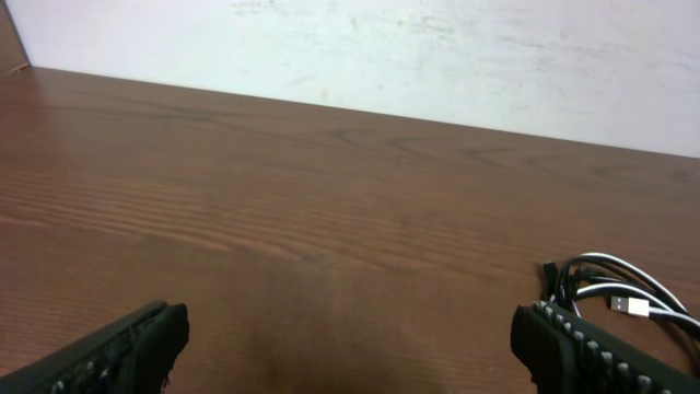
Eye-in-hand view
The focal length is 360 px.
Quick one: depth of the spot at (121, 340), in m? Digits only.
0.075
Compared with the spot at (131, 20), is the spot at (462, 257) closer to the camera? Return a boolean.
True
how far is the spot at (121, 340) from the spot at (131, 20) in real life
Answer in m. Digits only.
0.619
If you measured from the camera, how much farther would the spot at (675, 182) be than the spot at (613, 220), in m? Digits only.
0.105
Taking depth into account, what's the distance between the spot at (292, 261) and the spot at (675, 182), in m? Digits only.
0.582
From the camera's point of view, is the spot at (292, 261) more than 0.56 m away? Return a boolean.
False
